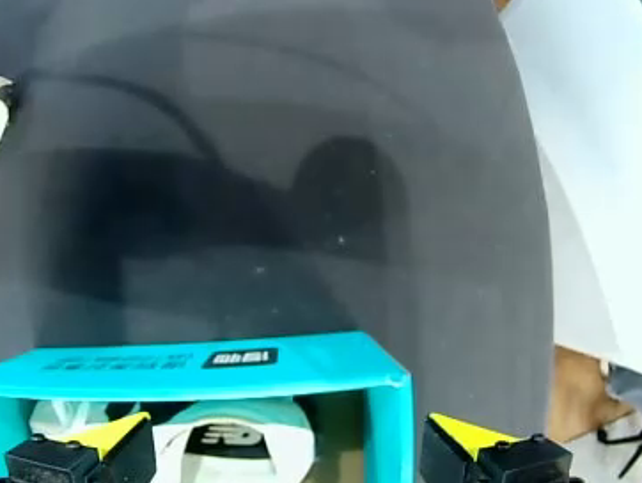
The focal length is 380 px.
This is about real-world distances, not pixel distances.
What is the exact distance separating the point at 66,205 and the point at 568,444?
1.777 m

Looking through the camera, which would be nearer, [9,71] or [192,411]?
[192,411]

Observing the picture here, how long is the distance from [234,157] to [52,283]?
0.788ft

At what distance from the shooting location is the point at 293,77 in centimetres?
36.2

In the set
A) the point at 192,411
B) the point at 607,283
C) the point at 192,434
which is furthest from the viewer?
the point at 607,283

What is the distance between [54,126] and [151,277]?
220 millimetres

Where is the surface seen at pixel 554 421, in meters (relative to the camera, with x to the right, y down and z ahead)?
(0.947, 0.676, 1.152)

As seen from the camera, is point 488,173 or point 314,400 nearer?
point 314,400

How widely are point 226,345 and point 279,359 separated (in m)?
0.080

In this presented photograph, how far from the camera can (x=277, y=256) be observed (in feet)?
1.149

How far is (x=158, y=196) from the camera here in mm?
343

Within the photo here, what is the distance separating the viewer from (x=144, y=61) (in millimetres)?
350

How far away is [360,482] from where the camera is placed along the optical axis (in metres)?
0.341

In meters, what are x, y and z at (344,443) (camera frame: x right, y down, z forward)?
(0.028, 0.203, 0.342)

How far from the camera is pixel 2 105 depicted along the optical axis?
1.012 ft

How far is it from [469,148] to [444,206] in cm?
7.4

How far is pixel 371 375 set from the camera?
0.217 meters

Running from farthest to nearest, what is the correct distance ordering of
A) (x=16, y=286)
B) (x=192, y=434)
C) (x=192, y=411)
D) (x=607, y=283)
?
(x=607, y=283), (x=16, y=286), (x=192, y=434), (x=192, y=411)

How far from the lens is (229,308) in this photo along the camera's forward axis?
1.126ft

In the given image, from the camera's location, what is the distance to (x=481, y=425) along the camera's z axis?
1.181ft

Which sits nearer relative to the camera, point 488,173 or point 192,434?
point 192,434

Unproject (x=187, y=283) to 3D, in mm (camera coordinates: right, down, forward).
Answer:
(-128, 39, 341)

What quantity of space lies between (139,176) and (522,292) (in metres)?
0.424
